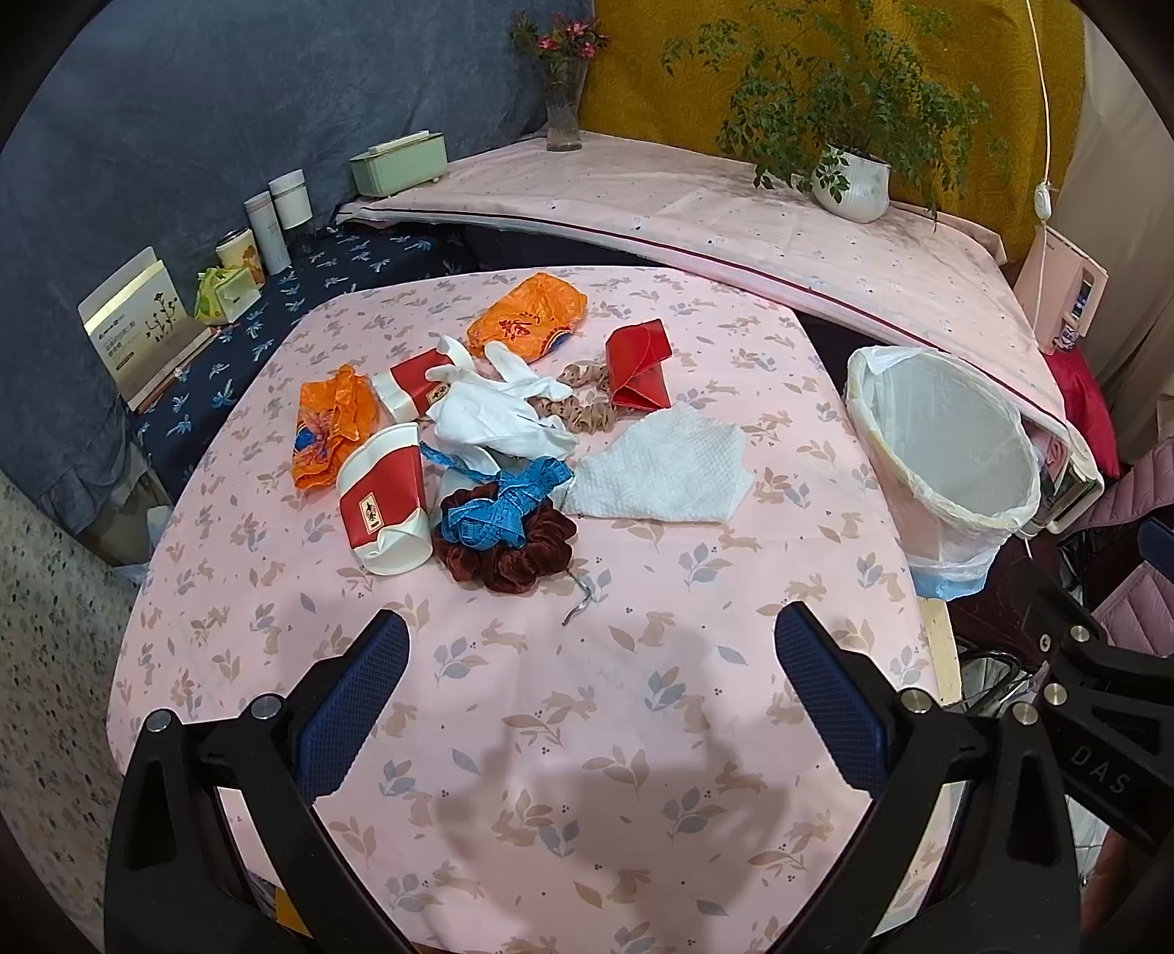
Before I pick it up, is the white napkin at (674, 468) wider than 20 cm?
No
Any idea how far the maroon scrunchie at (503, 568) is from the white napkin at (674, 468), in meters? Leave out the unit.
0.139
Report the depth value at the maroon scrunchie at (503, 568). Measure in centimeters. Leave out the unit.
26.4
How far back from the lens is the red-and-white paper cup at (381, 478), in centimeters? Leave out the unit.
29.0
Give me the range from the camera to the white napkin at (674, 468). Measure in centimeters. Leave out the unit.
31.9
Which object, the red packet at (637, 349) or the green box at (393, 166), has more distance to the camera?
green box
